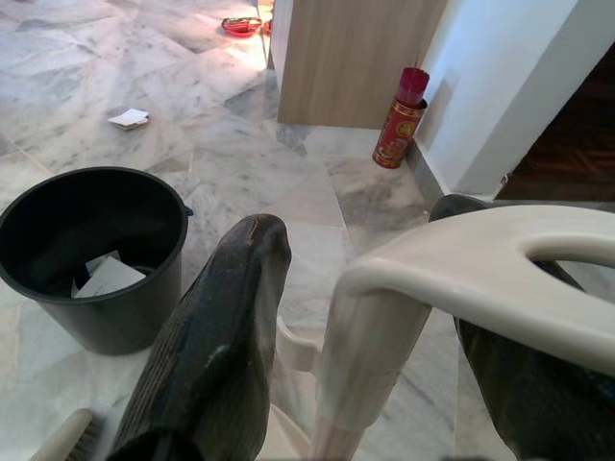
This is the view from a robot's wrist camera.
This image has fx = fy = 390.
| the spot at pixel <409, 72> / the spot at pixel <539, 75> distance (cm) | 34.6 |
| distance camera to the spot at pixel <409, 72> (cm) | 109.9 |
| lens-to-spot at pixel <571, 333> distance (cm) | 7.0 |
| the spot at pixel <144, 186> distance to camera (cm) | 73.7 |
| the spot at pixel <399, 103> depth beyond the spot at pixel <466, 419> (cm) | 33.0 |
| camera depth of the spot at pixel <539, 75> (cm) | 85.4 |
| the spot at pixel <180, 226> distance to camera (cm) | 68.7 |
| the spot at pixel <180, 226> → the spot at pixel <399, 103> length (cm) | 75.9 |
